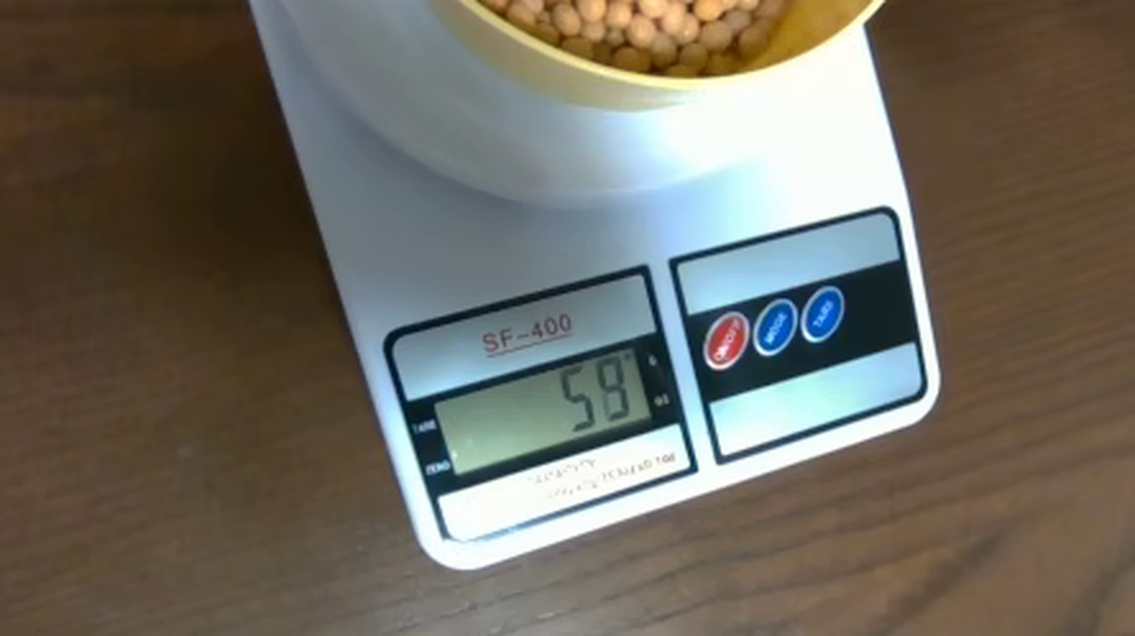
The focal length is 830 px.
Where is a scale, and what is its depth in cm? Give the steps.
Location: (630, 277)
Edges: (339, 284), (886, 115)
Span in the image = √((886 − 339)² + (284 − 115)²) = 573 px
True span ≈ 15.1 cm
Distance = focal length × true span / span in the image = 830 × 15.1 / 573 = 21.9 cm
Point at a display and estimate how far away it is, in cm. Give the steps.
Location: (522, 417)
Edges: (445, 439), (642, 383)
Span in the image = √((642 − 445)² + (439 − 383)²) = 205 px
True span ≈ 5.1 cm
Distance = focal length × true span / span in the image = 830 × 5.1 / 205 = 20.6 cm
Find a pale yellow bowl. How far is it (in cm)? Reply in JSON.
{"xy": [555, 65], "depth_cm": 14.3}
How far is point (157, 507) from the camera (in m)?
0.20
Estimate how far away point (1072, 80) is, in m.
0.27
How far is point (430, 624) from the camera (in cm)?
21.9
